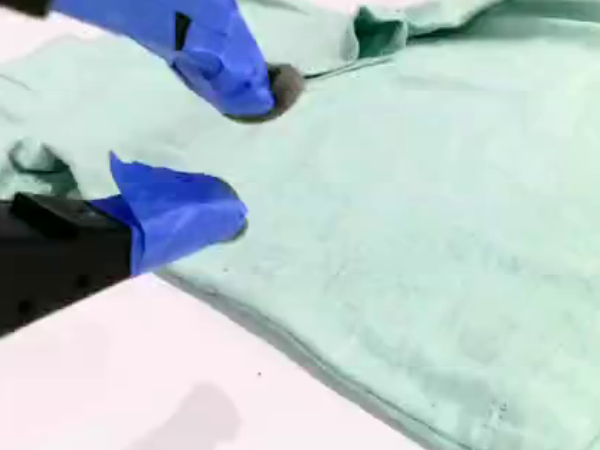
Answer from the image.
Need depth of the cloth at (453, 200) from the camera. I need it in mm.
About 231 mm.

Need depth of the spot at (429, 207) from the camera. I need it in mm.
About 229 mm.

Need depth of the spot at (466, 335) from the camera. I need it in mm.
About 183 mm.

